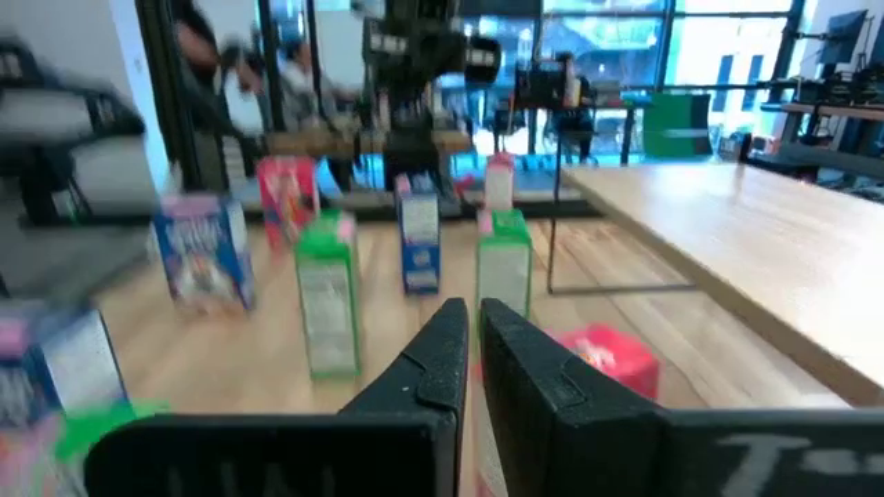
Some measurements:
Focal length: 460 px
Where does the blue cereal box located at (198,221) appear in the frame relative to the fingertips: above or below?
above

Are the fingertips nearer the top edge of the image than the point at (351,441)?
yes

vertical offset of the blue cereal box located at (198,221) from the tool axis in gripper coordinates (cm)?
7.8 down

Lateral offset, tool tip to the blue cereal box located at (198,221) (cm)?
24.6 left

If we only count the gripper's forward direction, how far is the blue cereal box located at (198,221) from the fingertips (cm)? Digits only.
31.5

